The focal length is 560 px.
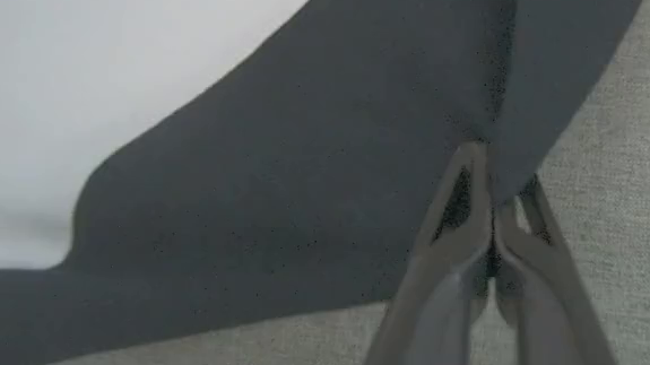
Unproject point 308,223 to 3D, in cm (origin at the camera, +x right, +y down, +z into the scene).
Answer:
(-0.4, 1.3, 18.6)

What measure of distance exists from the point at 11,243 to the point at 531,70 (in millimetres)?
198

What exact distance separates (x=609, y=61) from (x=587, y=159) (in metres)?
0.030

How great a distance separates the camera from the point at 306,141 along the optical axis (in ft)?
0.627

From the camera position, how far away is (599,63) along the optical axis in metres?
0.143

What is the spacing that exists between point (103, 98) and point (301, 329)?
116 mm

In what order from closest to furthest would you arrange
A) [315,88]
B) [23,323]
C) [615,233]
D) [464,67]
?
[615,233] → [464,67] → [315,88] → [23,323]

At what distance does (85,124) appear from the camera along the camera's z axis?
9.10 inches

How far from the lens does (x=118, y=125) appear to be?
0.226 meters

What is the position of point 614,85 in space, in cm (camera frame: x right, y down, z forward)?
(8.8, -2.9, 15.5)

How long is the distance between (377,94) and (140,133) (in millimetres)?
90

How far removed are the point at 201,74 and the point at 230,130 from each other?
2.9 cm

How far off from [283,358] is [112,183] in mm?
85

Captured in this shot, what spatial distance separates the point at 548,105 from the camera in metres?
0.138

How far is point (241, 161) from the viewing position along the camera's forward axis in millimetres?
198

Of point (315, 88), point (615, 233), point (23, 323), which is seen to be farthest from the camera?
point (23, 323)

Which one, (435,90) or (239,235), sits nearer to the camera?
(435,90)

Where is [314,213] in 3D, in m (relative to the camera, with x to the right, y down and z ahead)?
(-0.002, 0.009, 0.185)

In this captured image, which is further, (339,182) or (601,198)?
(339,182)

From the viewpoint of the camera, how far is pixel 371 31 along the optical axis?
18.8cm

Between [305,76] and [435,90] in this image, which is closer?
[435,90]

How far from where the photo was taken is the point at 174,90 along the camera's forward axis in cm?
22.0

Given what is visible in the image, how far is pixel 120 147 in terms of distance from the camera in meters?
0.221
